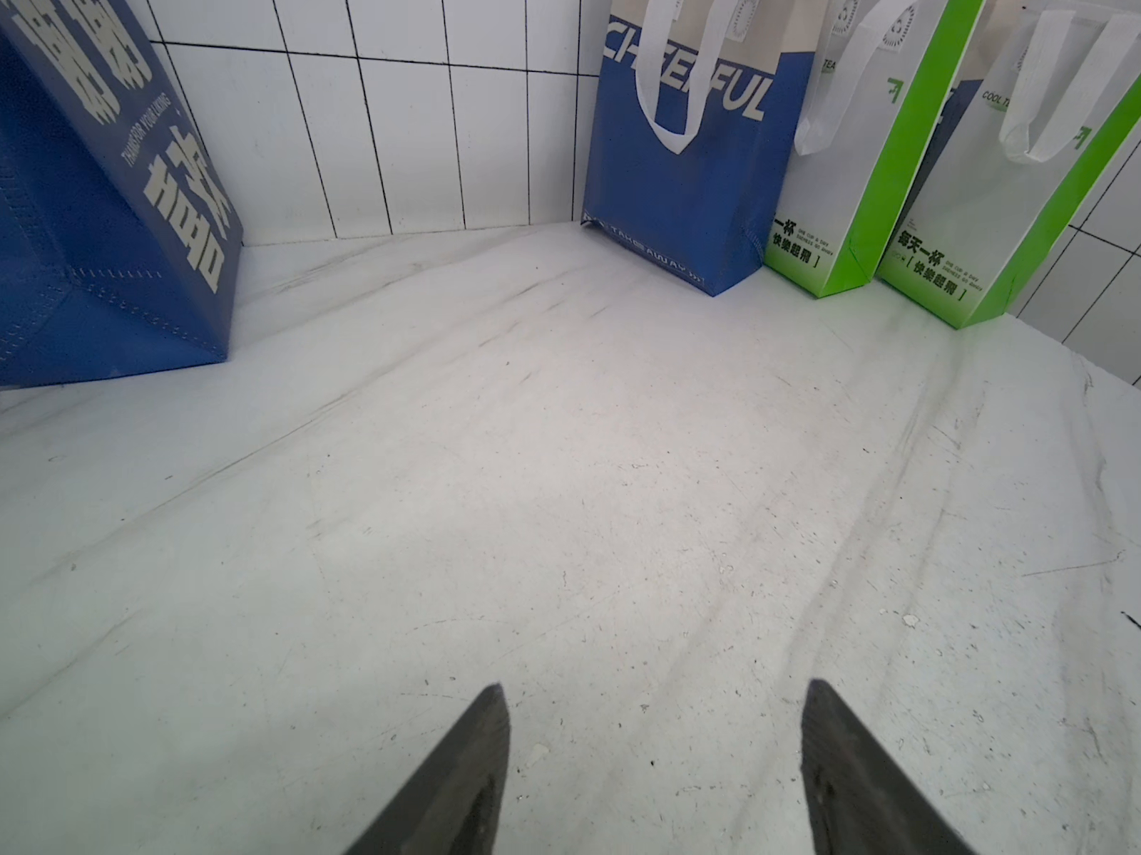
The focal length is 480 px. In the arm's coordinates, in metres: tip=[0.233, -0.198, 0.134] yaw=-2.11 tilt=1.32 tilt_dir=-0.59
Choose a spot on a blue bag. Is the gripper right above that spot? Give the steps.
Blue bag: pixel (682, 191)
Going straight down, the gripper lands at: (582, 840)
Error right in the image ≈ 0.050 m
Error up in the image ≈ 0.439 m
Image right, in the arm's axes = (cos(yaw), sin(yaw)) = (cos(-2.11), sin(-2.11)) = (-0.513, -0.858)
Image up, in the arm's axes = (-sin(yaw), cos(yaw)) = (0.858, -0.513)
Move = error right × image right + error up × image up = 0.050 × (-0.513, -0.858) + 0.439 × (0.858, -0.513) = (0.351, -0.268) m
New position = tip + move = (0.233, -0.198) + (0.351, -0.268) = (0.584, -0.466) m
Distance to move = √(0.351² + (-0.268)²) = 0.442 m
Lined up (within 0.02 m)? 0.442 ≥ 0.02, so no
